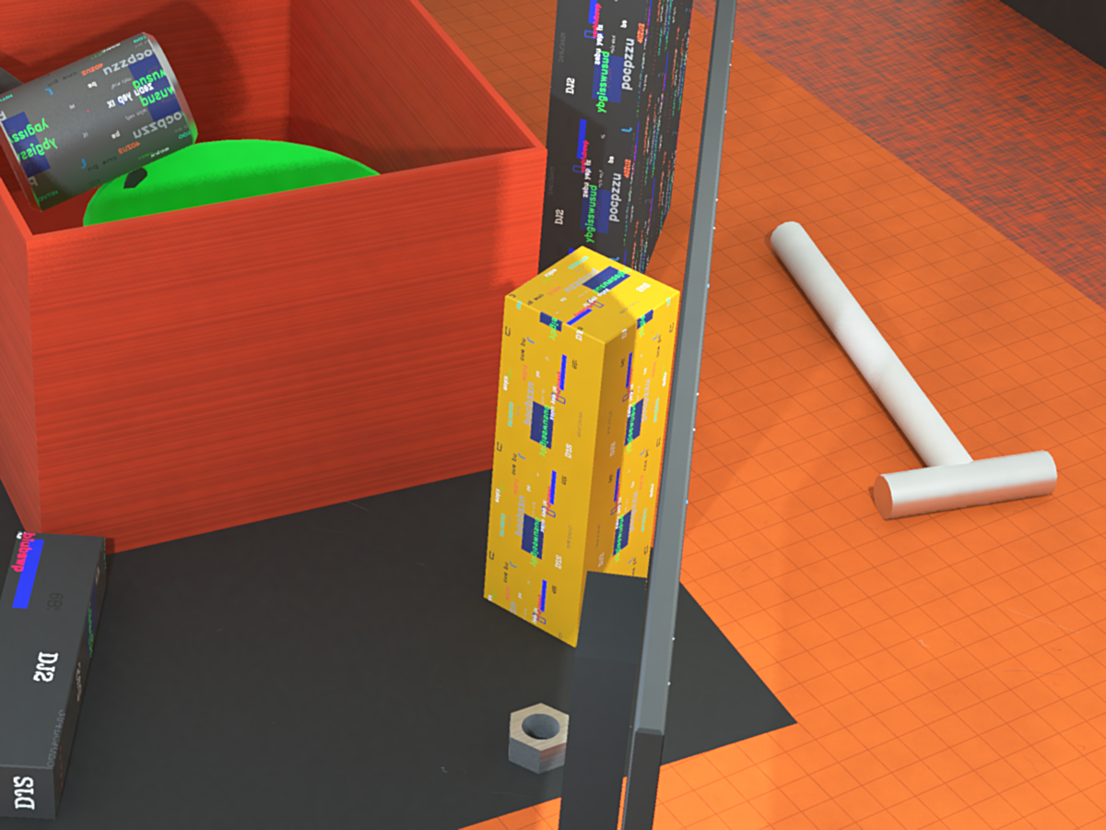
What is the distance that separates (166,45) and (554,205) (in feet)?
1.070

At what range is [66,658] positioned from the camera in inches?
55.93

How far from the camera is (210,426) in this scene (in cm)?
152.9

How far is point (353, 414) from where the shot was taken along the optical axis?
1.570 metres

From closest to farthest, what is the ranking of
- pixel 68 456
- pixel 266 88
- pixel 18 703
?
pixel 18 703
pixel 68 456
pixel 266 88

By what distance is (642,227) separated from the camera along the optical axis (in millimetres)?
1772

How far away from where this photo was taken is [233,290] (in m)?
1.482

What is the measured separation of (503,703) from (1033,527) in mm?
367

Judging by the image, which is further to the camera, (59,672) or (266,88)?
(266,88)

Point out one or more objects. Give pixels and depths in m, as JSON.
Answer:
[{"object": "box", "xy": [577, 434], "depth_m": 1.433}]

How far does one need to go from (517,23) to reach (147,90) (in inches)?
21.84

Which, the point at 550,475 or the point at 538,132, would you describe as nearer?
the point at 550,475

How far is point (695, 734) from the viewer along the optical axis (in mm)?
1461

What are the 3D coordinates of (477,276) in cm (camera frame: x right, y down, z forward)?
(-4.3, -8.0, 155.1)

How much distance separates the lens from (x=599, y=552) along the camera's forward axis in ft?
4.877

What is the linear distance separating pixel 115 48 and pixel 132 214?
112 mm

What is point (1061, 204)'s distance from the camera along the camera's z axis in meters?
3.773

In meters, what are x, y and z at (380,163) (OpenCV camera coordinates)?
(-0.113, -0.164, 1.762)
